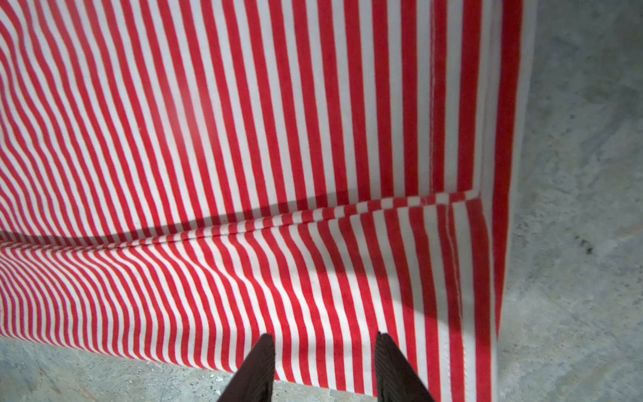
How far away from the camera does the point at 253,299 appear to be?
13.5 cm

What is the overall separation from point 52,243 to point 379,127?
0.709 feet

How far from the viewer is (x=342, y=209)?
108mm

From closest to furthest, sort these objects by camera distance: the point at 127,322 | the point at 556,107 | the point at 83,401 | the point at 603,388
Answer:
the point at 556,107
the point at 603,388
the point at 127,322
the point at 83,401

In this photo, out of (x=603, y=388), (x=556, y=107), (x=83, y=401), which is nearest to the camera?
(x=556, y=107)

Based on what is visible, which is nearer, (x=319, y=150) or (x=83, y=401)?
(x=319, y=150)

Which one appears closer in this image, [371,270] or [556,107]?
[556,107]

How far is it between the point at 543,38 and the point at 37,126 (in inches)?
8.99

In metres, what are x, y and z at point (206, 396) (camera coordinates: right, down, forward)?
(-0.081, 0.129, 0.173)

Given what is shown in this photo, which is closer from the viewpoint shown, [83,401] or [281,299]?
[281,299]

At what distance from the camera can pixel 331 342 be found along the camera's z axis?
129 mm

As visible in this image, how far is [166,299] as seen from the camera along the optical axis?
0.15 meters

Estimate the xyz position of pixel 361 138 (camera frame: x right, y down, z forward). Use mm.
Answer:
(16, -23, 100)

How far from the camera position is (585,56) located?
7.6cm

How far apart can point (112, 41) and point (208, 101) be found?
0.166 feet

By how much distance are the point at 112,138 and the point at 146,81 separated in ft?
0.12

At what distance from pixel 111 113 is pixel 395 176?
13.8 centimetres

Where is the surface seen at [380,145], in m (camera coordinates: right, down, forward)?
(0.023, -0.021, 0.099)

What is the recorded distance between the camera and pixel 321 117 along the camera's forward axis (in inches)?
3.97

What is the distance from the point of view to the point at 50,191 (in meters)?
0.15

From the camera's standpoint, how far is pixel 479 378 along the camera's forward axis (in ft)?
0.37

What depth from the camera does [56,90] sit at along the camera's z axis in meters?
0.13

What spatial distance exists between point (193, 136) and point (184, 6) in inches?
1.86
